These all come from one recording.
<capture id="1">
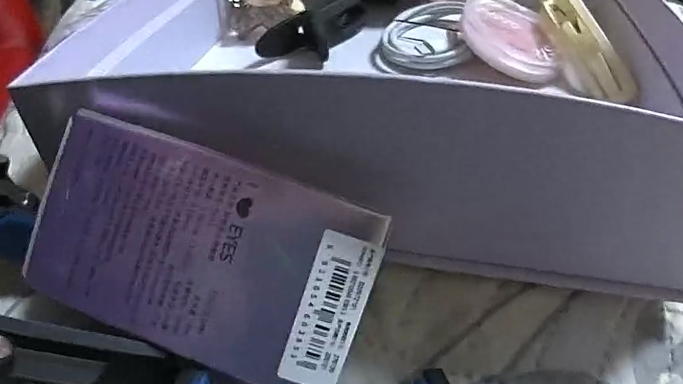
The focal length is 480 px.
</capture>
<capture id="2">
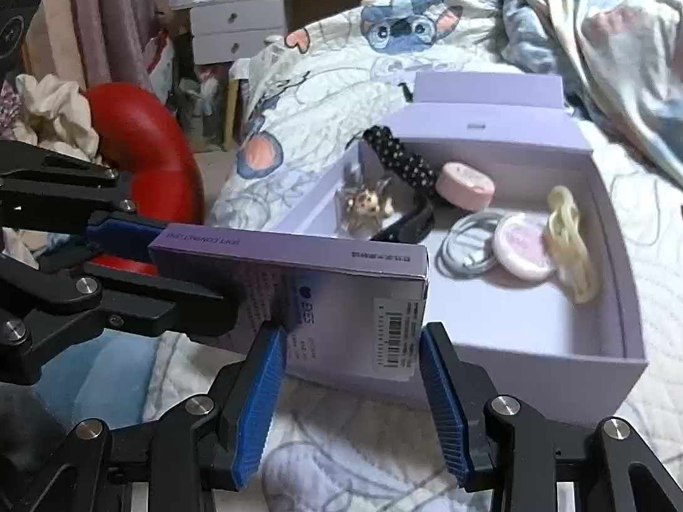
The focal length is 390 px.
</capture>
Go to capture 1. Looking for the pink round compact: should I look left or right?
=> right
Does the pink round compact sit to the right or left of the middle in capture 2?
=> right
